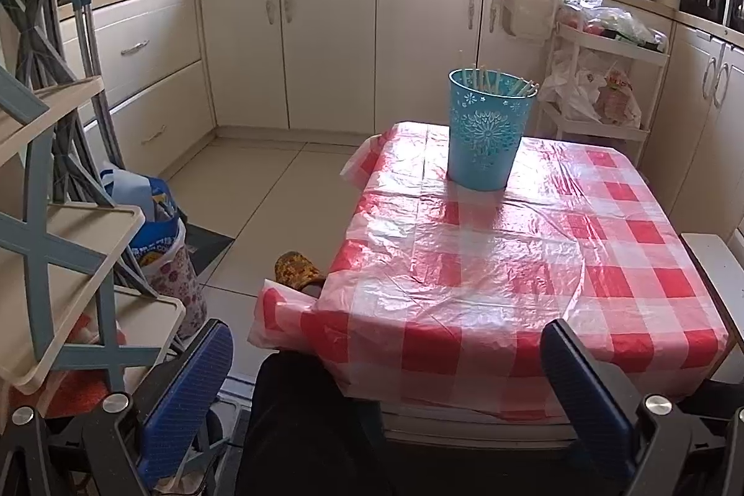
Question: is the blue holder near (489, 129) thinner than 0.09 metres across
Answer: No.

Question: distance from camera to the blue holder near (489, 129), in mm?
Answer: 507 millimetres.

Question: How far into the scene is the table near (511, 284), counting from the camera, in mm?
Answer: 413 millimetres.

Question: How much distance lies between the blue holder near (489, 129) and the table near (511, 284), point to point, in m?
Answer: 0.219 metres.

